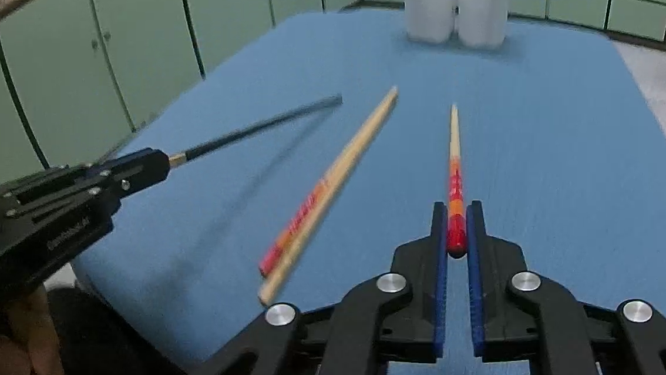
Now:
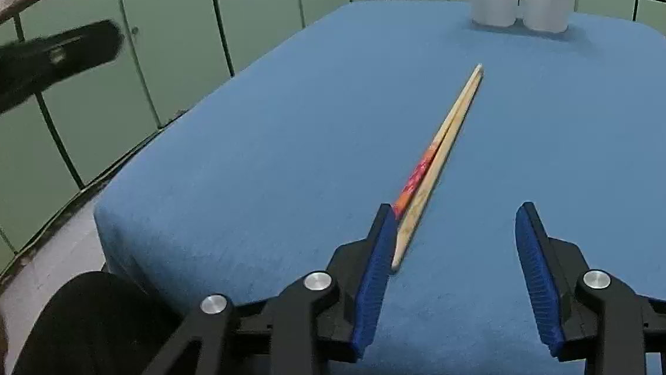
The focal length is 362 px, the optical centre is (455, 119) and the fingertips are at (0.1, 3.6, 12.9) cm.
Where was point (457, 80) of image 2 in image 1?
[371, 106]
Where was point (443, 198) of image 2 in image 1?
[328, 234]
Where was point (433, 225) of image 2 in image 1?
[313, 263]
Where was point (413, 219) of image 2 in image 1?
[290, 260]
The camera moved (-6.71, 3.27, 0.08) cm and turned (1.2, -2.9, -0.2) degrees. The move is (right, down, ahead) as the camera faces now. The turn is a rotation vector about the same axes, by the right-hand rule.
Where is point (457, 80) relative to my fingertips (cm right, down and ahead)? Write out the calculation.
Match in image 1: (371, 106)
Lens distortion: small
Without the rotation = (371, 106) rotated by (-1.2, 2.9, 0.2) degrees = (390, 113)
Shift in x = 390 − 457 = -67 px
Pixels from centre = 390 − 455 = -65 px
Depth = (focal length × move right − pixels from centre × move ahead) ÷ shift = (362 × (-6.71) − (-65) × 0.08) ÷ (-67) = (-2429.02 − (-5.2)) ÷ (-67) = -2423.82 ÷ (-67) = 36.2 cm
Right of the camera = (x − centre x) × depth ÷ focal length = (457 − 455) × 36.2 ÷ 362 = 0.2 cm
Down from the camera = (y − centre y) × depth ÷ focal length = (80 − 119) × 36.2 ÷ 362 = -3.9 cm
Offset = (right, down, depth) − fingertips = (0.2, -3.9, 36.2) − (0.1, 3.6, 12.9) = (0.1, -7.5, 23.3) cm
Between the fingers? no
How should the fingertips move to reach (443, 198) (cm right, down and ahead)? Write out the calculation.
Match in image 1: (328, 234)
Lens distortion: too large to triangulate
Depth by eye ≈ 22.0 cm
Right of the camera = (x − centre x) × depth ÷ focal length = (443 − 455) × 22.0 ÷ 362 = -0.7 cm
Down from the camera = (y − centre y) × depth ÷ focal length = (198 − 119) × 22.0 ÷ 362 = 4.8 cm
Offset = (right, down, depth) − fingertips = (-0.7, 4.8, 22.0) − (0.1, 3.6, 12.9) = (-0.8, 1.2, 9.1) cm
Between the fingers? no
